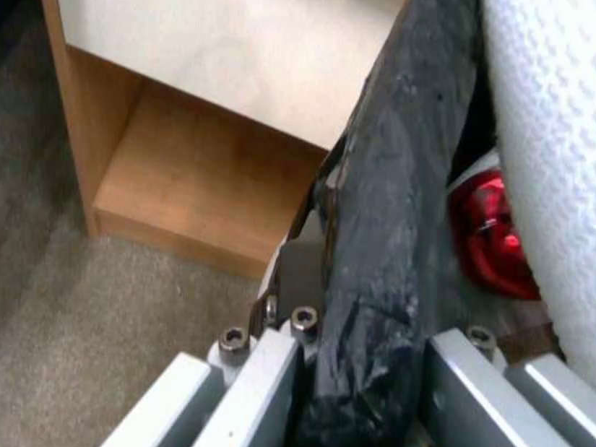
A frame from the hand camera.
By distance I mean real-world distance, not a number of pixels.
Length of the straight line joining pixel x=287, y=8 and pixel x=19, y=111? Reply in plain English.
My estimate is 54.2 cm.
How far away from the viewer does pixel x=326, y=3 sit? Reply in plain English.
Roughly 27.9 cm from the viewpoint.
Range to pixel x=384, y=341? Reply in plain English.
7.9 cm, roughly.
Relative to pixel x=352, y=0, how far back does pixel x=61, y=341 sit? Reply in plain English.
I'd say 20.8 cm.
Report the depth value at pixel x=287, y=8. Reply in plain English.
The depth is 28.8 cm.
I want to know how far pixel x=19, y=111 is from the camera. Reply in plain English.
Looks like 58.3 cm.
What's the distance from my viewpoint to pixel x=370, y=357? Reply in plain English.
About 7.9 cm from the camera.
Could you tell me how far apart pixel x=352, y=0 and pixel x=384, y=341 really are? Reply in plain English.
My estimate is 24.7 cm.
